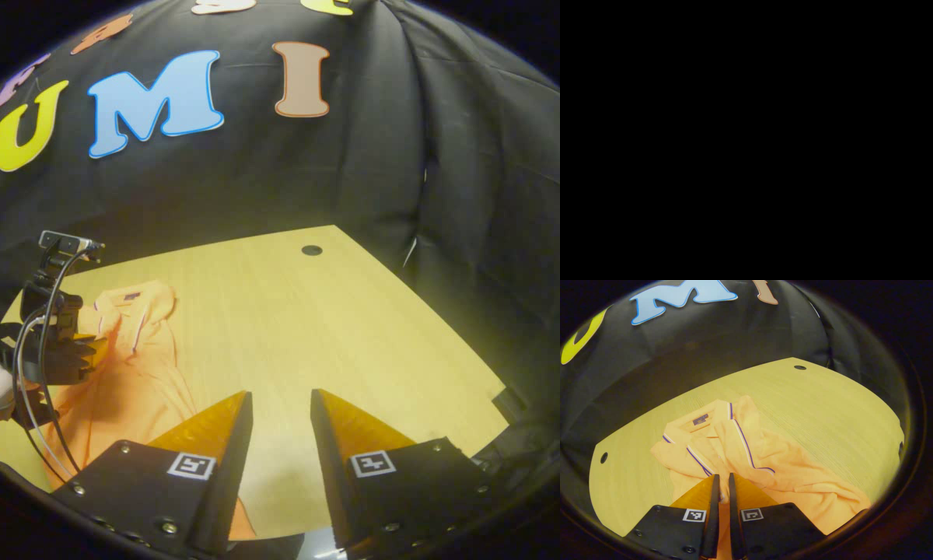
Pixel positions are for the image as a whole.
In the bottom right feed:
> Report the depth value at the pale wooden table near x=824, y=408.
10.9 inches
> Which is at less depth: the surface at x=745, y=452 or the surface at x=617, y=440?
the surface at x=745, y=452
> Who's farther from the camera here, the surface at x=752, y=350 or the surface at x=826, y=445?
the surface at x=752, y=350
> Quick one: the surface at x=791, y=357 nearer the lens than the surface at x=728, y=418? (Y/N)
N
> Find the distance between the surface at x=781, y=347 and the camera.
21.7 inches
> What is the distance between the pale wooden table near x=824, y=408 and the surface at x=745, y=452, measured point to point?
9.6 inches
